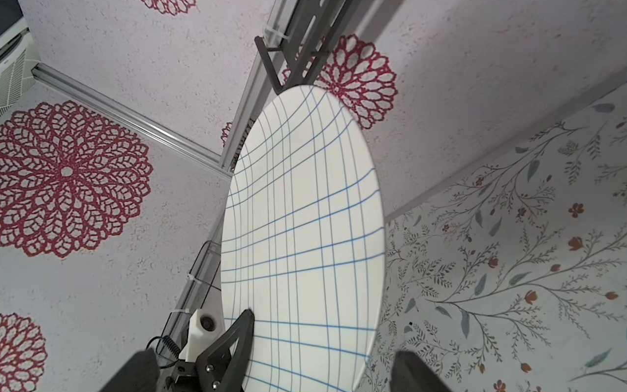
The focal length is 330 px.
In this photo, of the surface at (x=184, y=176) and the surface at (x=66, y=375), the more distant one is the surface at (x=184, y=176).
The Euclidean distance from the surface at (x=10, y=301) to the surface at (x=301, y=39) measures 71.2 centimetres.
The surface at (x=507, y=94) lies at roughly 54.3 centimetres from the camera.
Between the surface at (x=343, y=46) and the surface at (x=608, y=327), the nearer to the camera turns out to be the surface at (x=608, y=327).
